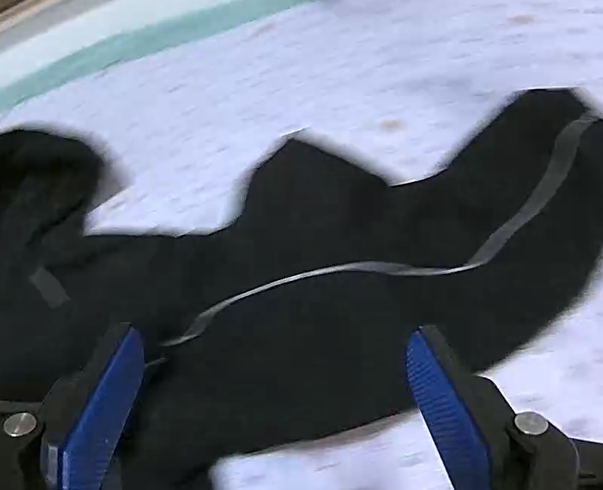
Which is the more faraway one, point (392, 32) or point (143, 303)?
Of point (392, 32) and point (143, 303), the more remote from the camera is point (392, 32).
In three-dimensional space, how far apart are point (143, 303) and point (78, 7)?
A string stretched from point (143, 303) to point (78, 7) would measure 80.4 cm.
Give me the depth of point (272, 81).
From where the picture was taken, point (272, 81) is about 68.1 cm away.
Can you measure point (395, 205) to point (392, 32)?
The distance from point (395, 205) to point (392, 32) is 42.8 cm.
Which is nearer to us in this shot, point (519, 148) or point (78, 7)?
Depth-wise, of point (519, 148) and point (78, 7), the nearer is point (519, 148).
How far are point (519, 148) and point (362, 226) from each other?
Straight-line distance, point (519, 148) to point (362, 226): 16.2 cm.
